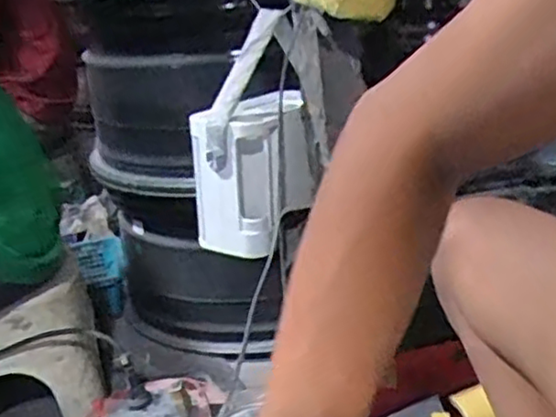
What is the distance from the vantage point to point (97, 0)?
90.2cm

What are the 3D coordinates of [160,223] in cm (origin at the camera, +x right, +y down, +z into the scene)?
(-17.9, 2.3, 106.3)

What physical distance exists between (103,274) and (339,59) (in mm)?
725

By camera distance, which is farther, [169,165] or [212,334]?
[212,334]

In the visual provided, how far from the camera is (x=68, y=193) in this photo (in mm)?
1594

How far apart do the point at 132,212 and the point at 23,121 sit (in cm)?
42.3

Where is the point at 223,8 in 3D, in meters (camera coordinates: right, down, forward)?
(-0.072, -0.262, 0.917)

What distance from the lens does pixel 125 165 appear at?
3.368ft

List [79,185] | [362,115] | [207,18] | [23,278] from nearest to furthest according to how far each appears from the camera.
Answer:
[362,115] < [23,278] < [207,18] < [79,185]

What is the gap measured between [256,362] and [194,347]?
0.358ft

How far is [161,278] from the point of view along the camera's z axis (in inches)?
44.51

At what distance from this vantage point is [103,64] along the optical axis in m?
0.968

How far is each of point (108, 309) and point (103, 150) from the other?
10.75 inches

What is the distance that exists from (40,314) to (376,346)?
613 millimetres

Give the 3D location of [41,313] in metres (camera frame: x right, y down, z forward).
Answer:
(-0.296, 0.131, 0.871)

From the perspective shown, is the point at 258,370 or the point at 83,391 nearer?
the point at 83,391

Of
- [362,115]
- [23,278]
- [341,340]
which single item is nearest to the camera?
[341,340]

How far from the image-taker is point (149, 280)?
1.148 m

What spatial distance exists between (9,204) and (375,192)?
1.854 ft

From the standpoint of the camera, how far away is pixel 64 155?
154.6 centimetres

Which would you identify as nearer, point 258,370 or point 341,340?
point 341,340

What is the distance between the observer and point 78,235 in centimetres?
133.0

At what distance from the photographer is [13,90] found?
1.260m
